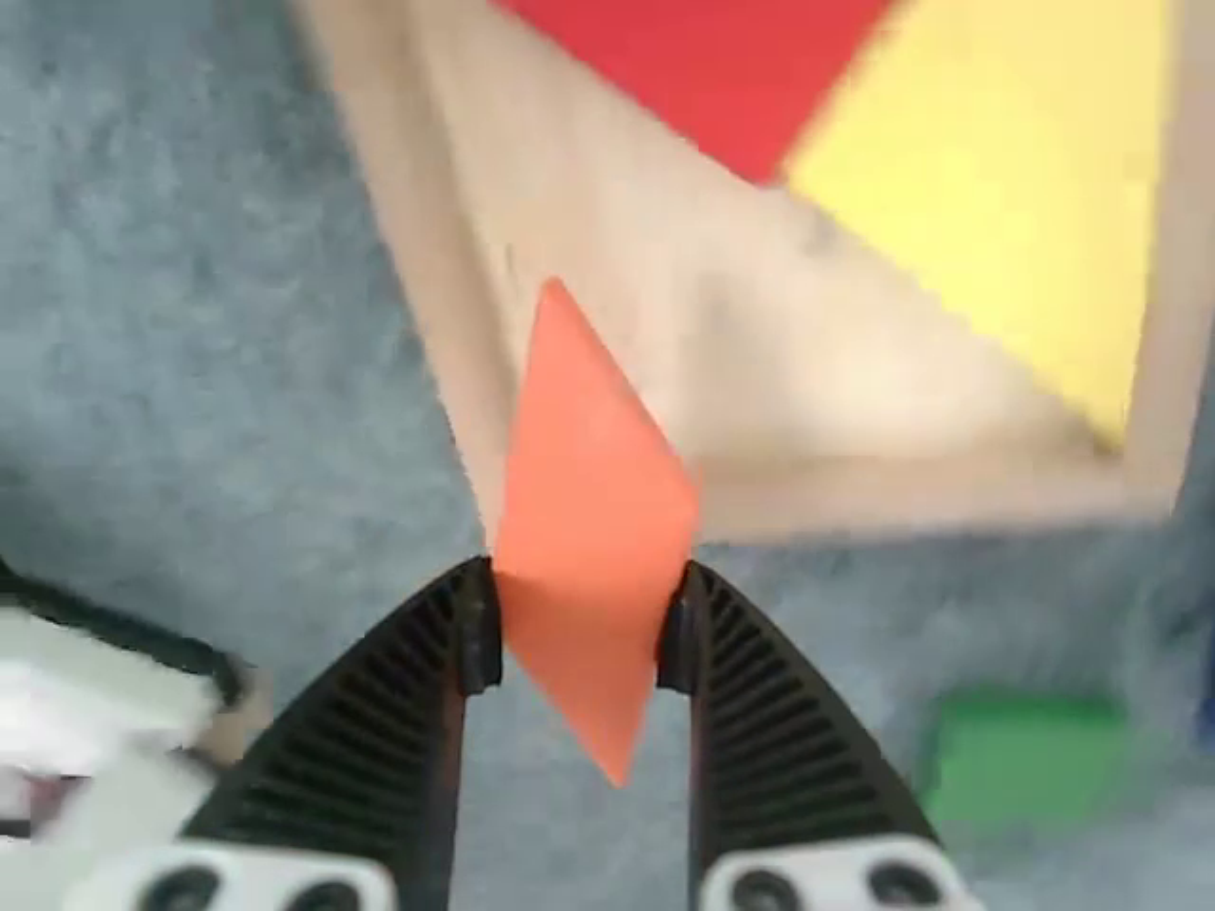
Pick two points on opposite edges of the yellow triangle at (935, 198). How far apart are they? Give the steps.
True size ~ 5.5 cm
Endpoints: (790, 183), (1152, 221)
Apparent size = sqrt((1152 - 790)**2 + (221 - 183)**2) = 364 px
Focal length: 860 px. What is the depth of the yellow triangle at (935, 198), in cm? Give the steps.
Depth = focal length * true size / apparent size = 860 * 5.5 / 364 = 13.0 cm
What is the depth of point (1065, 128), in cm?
12.7
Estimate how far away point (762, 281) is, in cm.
14.7
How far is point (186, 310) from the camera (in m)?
0.159
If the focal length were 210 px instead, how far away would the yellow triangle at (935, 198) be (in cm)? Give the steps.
Depth = focal length * true size / apparent size = 210 * 5.5 / 364 = 3.2 cm
